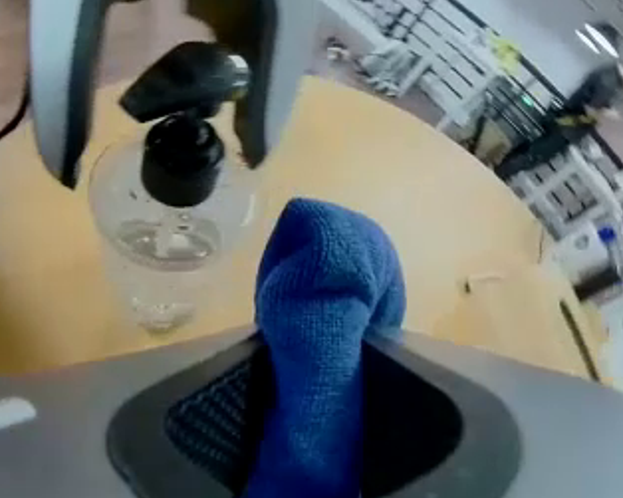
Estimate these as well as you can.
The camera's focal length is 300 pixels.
The depth of the point at x=457, y=56 minus the depth of the point at x=558, y=324 comes out to 2.05 m.
The picture puts the point at x=302, y=68 at a depth of 0.12 m.
Relative to the camera, the point at x=50, y=84 sits at a depth of 0.07 m.
Straight-line distance, the point at x=487, y=8 to the point at x=558, y=324: 4.82 m.
The direct distance between the point at x=457, y=56 and the point at x=302, y=68 works out to 3.12 m.
The estimated depth of the point at x=487, y=8 from the camera is 2.92 m.
The distance from the camera to the point at x=502, y=58 is 1.75 m.
The straight-line distance between the point at x=411, y=22 and the point at x=502, y=58 is 1.35 m.
